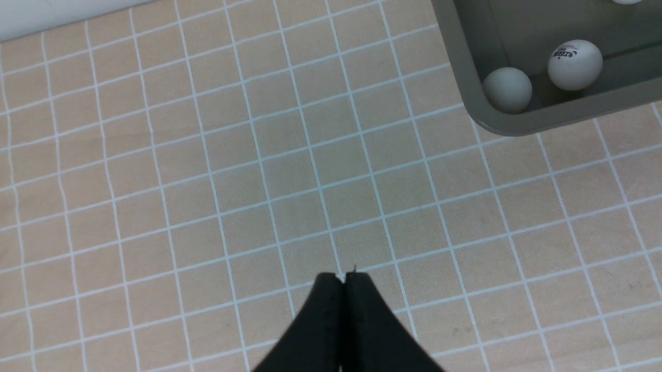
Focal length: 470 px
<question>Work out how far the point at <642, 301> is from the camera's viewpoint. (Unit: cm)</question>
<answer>36 cm</answer>
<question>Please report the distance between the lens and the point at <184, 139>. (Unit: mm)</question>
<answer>441 mm</answer>
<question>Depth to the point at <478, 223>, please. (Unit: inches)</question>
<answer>15 in</answer>
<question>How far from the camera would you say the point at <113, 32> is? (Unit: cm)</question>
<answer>47 cm</answer>
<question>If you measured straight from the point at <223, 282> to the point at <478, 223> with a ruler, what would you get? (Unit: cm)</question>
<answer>22 cm</answer>
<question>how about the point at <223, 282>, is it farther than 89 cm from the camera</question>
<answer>No</answer>
